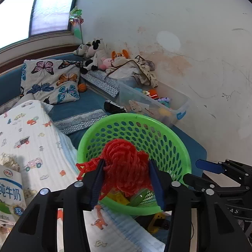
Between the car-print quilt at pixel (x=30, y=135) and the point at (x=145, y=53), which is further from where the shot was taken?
The point at (x=145, y=53).

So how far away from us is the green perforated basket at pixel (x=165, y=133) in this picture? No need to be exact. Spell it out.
Thirty-four centimetres.

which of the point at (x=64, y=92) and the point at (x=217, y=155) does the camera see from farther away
The point at (x=64, y=92).

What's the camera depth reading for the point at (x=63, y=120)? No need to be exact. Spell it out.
Seventy-five centimetres.

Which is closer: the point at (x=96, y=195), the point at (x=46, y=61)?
The point at (x=96, y=195).

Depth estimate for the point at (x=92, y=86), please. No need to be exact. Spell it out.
One hundred six centimetres.

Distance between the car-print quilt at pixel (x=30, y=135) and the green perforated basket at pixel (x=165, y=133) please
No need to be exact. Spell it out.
Thirty-nine centimetres.

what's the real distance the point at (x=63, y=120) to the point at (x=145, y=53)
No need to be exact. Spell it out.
Eighty centimetres.

